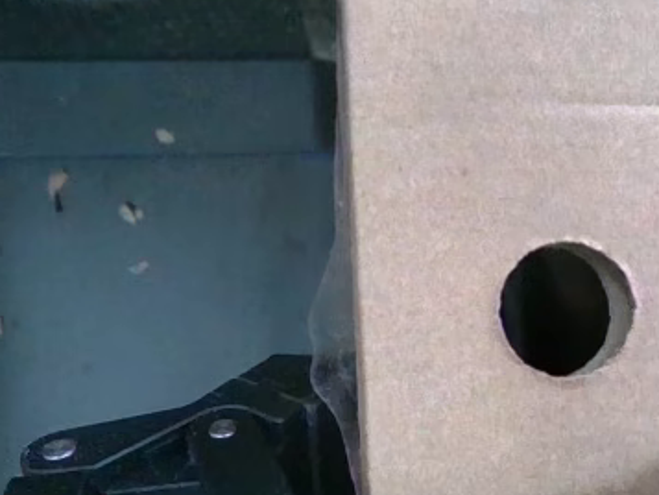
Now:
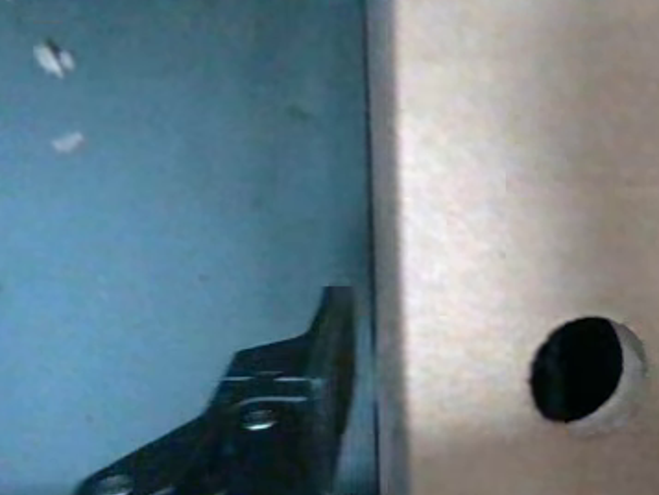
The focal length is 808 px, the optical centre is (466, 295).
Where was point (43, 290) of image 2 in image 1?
[119, 368]
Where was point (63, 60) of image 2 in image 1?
[137, 213]
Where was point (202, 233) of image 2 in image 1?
[227, 326]
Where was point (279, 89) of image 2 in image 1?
[279, 227]
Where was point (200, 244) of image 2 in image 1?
[225, 333]
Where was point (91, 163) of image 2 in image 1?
[153, 280]
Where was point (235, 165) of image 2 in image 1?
[249, 278]
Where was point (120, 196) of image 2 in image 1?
[172, 302]
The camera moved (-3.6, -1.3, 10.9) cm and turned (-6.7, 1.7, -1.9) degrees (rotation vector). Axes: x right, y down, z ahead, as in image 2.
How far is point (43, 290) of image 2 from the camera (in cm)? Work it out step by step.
Same point in image 1: (119, 368)
Lens distortion: small
With the camera's turn undone = (119, 368) rotated by (6.7, -1.7, 1.9) degrees = (91, 262)
Parallax in x = 91 - 43 = 48 px
Pixels from centre = 91 - 466 = -375 px
Depth = (focal length × move right - pixels from centre × move ahead) / parallax = (808 × (-3.6) - (-375) × 10.9) / 48 = (-2908.8 - (-4087.5)) / 48 = 1178.7 / 48 = 24.6 cm
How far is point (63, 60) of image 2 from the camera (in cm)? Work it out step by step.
Same point in image 1: (137, 213)
Lens distortion: small
With the camera's turn undone = (137, 213) rotated by (6.7, -1.7, 1.9) degrees = (106, 103)
Parallax in x = 106 - 63 = 43 px
Pixels from centre = 106 - 466 = -360 px
Depth = (focal length × move right - pixels from centre × move ahead) / parallax = (808 × (-3.6) - (-360) × 10.9) / 43 = (-2908.8 - (-3924)) / 43 = 1015.2 / 43 = 23.6 cm
